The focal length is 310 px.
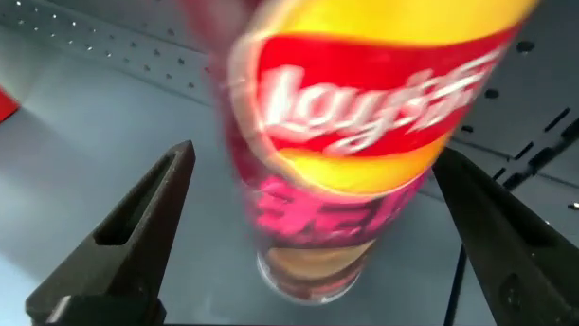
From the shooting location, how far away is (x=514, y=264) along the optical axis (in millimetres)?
76

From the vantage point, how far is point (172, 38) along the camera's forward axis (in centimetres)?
23.6

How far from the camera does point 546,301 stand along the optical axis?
67 mm

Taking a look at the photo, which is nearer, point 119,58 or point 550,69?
point 550,69

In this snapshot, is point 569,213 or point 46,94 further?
point 46,94

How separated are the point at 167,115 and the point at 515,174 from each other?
0.881 feet

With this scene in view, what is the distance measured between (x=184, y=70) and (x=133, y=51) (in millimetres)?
61

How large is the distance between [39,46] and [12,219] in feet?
0.721

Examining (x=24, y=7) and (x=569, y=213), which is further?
(x=24, y=7)

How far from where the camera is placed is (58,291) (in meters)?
0.064

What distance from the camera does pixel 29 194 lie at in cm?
24.9

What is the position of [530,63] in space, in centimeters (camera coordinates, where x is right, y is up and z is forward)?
(9.0, 3.7, 11.5)

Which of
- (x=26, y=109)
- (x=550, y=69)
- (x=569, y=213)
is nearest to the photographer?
(x=550, y=69)

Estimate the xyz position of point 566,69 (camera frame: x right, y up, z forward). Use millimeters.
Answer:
(100, 34, 111)

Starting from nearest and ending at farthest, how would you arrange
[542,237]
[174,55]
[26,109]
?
[542,237] < [174,55] < [26,109]

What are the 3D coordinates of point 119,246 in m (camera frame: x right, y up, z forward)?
(-0.041, -0.020, 0.074)

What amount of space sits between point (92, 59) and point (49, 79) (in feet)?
0.150

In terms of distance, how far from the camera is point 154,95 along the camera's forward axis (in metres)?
0.302

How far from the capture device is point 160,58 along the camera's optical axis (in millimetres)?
267

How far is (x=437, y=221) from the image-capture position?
21.2 centimetres

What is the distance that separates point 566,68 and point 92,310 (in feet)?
0.527

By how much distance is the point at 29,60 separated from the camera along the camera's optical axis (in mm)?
339

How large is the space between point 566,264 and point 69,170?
312 millimetres
